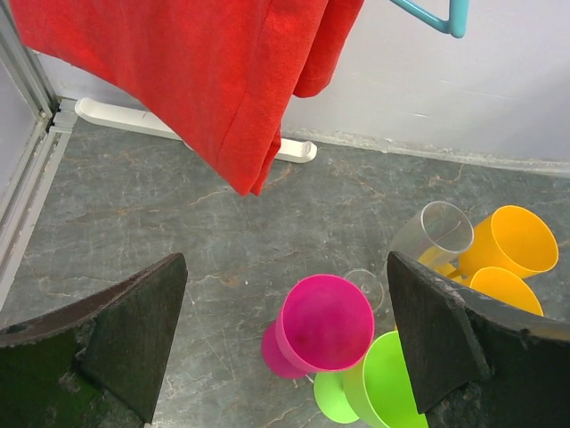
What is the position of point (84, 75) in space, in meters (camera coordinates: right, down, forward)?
(-0.317, -0.212, 0.529)

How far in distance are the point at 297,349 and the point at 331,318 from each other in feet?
0.228

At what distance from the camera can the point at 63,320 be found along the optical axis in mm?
80

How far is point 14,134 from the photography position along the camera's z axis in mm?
500

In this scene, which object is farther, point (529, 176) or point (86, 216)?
point (529, 176)

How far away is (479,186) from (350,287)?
0.456 meters

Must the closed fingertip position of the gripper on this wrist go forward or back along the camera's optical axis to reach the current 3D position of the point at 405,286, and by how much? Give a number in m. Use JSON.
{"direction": "back", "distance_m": 0.026}

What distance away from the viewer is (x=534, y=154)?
0.672 metres

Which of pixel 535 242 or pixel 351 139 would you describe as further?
pixel 351 139

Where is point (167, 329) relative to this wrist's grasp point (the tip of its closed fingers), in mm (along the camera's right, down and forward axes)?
(-42, 23, -24)

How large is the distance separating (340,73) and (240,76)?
0.305 metres

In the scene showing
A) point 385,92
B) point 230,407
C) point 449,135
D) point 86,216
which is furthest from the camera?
point 449,135

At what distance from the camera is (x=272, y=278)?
0.479 metres

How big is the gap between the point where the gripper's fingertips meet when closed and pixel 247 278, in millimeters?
334

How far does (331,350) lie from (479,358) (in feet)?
0.977

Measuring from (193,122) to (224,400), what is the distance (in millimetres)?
310

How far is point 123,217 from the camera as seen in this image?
477 millimetres

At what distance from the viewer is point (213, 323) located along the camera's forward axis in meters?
0.436

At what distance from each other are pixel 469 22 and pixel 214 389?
0.546m

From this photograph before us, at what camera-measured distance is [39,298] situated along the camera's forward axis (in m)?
0.409

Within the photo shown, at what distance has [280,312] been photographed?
29.6 cm

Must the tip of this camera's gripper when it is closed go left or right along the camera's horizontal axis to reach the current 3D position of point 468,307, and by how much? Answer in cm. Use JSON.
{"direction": "right", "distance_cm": 4.7}

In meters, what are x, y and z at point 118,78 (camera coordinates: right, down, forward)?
(-0.173, -0.137, 0.348)

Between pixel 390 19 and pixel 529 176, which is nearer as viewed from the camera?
pixel 390 19

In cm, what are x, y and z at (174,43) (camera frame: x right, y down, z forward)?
(-8.8, -12.8, 26.0)

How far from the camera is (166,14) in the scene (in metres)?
0.246

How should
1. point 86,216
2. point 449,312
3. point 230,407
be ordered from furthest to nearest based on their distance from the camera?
point 86,216 → point 230,407 → point 449,312
